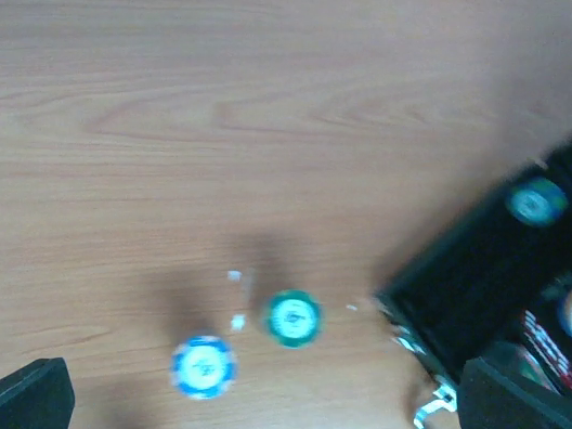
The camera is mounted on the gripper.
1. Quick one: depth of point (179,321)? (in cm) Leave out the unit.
33.4
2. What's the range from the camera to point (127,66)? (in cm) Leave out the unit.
36.5
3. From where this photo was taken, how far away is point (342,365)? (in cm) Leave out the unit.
35.9
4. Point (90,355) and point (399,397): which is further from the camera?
point (399,397)
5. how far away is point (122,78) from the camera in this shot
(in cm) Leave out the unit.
36.2
